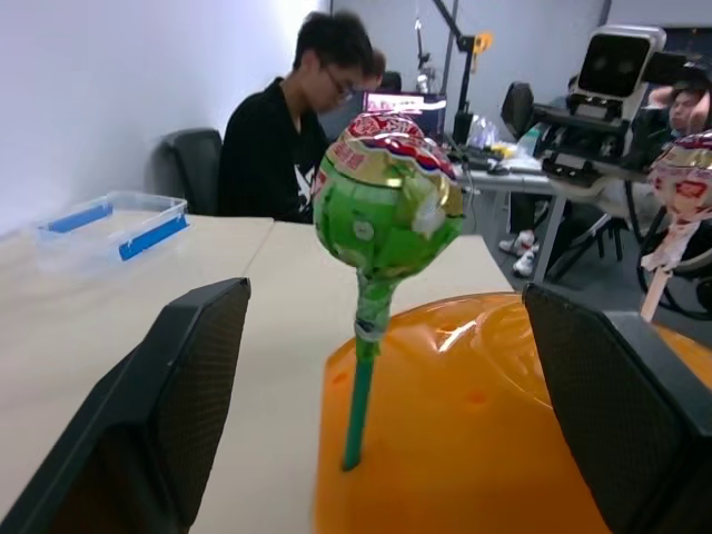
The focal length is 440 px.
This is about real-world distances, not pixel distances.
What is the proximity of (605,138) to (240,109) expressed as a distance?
2.827 feet

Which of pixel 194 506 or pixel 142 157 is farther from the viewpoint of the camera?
pixel 142 157

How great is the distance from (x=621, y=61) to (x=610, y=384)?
29.1 centimetres

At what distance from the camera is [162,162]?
0.903 m

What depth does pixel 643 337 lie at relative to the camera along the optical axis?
6.9 centimetres

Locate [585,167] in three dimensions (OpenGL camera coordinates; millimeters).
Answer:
(164, 73, -311)

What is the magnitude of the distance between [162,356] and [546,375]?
7.9 centimetres

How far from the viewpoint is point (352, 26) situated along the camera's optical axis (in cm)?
93.7

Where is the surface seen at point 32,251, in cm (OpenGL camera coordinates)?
(-43.1, 2.2, -57.6)

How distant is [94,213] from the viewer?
2.302 feet

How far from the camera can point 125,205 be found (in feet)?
2.548

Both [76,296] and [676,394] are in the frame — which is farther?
[76,296]

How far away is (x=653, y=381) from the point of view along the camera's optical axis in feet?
0.204

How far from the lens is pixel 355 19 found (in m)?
0.941

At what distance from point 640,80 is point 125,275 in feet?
1.833

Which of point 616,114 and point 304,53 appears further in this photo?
point 304,53

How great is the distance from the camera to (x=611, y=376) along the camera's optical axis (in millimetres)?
69

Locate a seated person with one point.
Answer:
[283,144]
